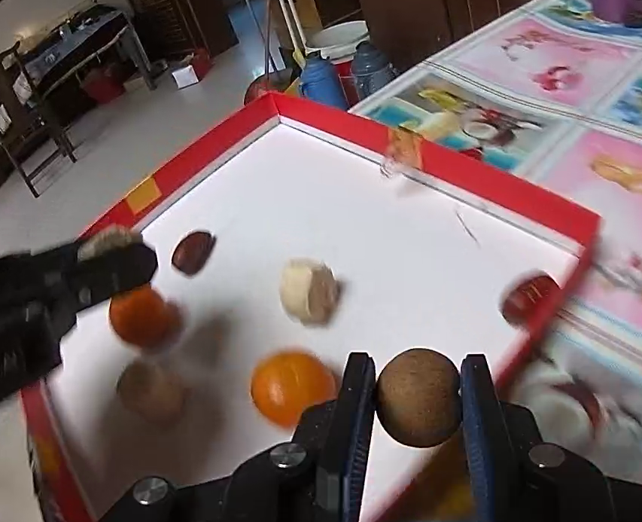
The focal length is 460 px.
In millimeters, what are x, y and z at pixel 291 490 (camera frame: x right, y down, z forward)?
(-7, 40, 75)

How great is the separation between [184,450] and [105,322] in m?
0.12

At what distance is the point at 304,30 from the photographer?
1.99 meters

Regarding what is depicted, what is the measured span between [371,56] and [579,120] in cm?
139.9

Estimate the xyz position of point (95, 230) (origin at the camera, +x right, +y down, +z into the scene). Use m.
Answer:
(-0.158, -0.019, 0.296)

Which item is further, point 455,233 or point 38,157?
point 38,157

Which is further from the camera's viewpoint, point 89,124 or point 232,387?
point 89,124

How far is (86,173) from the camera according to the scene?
2.58m

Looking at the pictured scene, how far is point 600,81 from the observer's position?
0.29 metres

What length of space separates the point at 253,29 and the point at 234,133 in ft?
12.25

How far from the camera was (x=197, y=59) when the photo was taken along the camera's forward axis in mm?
3044

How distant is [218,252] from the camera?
27.2cm

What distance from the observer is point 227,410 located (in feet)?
0.65

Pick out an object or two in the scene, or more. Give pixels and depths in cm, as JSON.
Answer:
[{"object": "round brown fruit", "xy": [419, 398], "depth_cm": 10.5}]

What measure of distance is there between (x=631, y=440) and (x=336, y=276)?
0.15m

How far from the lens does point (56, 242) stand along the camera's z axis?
2.13 metres

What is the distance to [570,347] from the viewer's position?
0.17m

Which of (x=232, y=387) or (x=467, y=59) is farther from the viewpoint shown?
(x=467, y=59)
